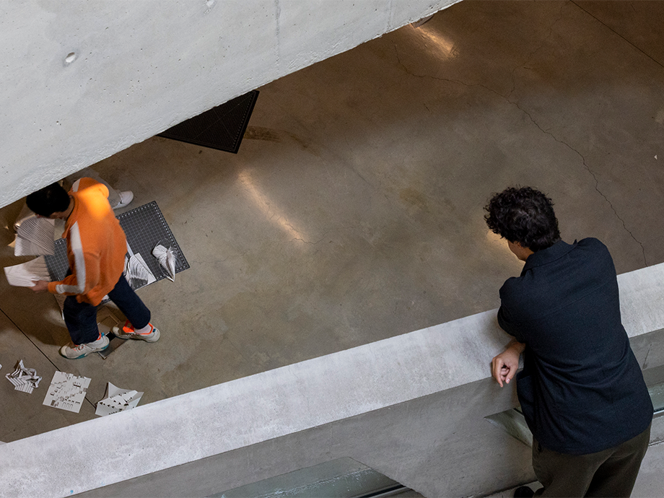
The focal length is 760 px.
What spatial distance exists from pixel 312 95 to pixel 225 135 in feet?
2.18

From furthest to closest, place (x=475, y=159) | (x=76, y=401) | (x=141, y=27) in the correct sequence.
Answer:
(x=475, y=159)
(x=76, y=401)
(x=141, y=27)

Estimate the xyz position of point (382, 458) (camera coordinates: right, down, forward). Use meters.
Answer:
(0.19, 0.80, 2.91)

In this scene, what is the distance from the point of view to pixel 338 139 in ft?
16.4

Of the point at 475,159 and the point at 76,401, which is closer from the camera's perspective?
the point at 76,401

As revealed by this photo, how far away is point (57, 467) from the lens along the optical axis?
242cm

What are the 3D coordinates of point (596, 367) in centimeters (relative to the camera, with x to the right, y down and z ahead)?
(86, 39, 256)

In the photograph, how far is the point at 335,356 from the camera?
266cm

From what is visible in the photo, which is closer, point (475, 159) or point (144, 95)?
point (144, 95)

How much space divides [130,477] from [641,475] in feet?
8.12

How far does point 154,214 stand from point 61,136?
199cm

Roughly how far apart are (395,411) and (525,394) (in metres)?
0.47

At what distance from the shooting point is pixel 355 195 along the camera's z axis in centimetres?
482

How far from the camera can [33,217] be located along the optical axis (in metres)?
3.61

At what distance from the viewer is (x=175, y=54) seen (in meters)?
2.76

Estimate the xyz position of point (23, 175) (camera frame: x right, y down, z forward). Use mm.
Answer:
(-1148, -273, 2751)

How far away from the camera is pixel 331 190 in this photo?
4830 millimetres

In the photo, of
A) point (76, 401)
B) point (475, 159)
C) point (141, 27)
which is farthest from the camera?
point (475, 159)

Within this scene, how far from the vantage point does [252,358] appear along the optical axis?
4322 millimetres

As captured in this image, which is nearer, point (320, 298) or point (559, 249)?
point (559, 249)

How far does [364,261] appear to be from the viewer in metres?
4.62

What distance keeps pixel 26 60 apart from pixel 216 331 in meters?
2.32

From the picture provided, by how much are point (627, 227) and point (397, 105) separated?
1647 mm
